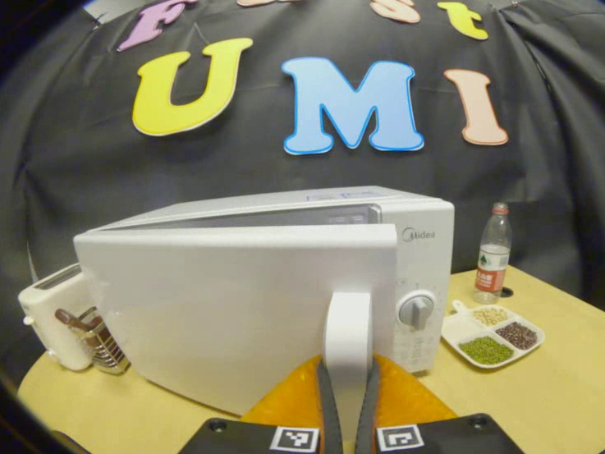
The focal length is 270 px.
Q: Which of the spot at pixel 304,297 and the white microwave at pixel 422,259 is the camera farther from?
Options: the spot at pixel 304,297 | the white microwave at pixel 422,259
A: the white microwave at pixel 422,259
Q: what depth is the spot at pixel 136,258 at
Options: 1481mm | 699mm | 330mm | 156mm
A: 156mm
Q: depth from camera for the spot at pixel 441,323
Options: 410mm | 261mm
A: 261mm
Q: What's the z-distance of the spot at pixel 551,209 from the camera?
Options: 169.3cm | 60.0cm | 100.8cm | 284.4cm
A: 60.0cm
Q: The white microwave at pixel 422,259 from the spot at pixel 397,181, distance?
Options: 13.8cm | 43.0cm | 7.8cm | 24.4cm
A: 43.0cm
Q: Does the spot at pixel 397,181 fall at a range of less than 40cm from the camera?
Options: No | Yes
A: No
